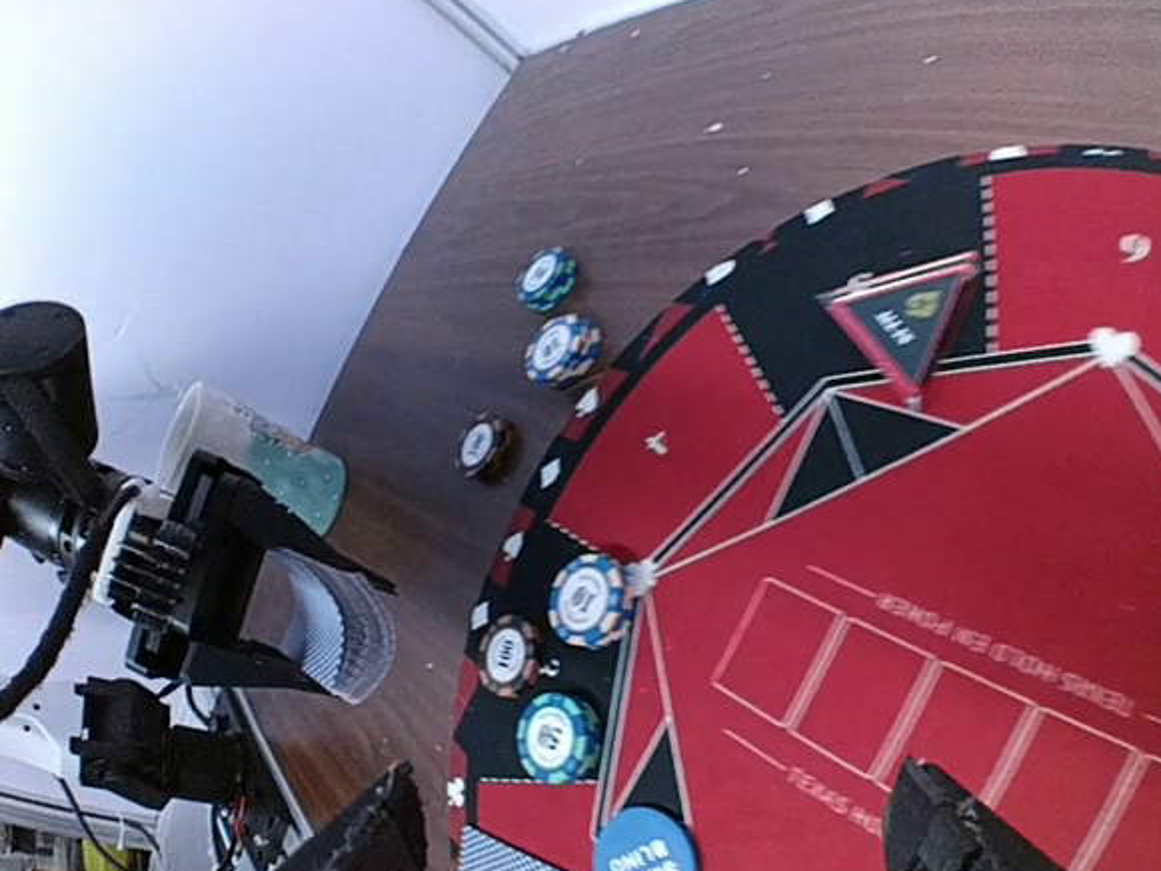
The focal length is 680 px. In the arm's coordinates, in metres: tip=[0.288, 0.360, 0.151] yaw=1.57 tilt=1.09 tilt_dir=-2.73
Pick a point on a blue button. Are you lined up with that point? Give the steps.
Blue button: at (646, 858)
Going straight down, the gripper lands at: (919, 792)
Offset right in the image: about -0.105 m
Offset up in the image: about -0.018 m
Image right, in the arm's axes = (cos(yaw), sin(yaw)) = (cos(1.57), sin(1.57)) = (0.001, 1.000)
Image up, in the arm's axes = (-sin(yaw), cos(yaw)) = (-1.000, 0.001)
Move = offset right * image right + offset up * image up = -0.105 * (0.001, 1.000) + (-0.018) * (-1.000, 0.001) = (0.018, -0.105) m
New position = tip + move = (0.288, 0.360) + (0.018, -0.105) = (0.306, 0.255) m
Distance to move = sqrt(0.018^2 + (-0.105)^2) = 0.107 m
Lined up (within 0.02 m)? 0.107 >= 0.02, so no
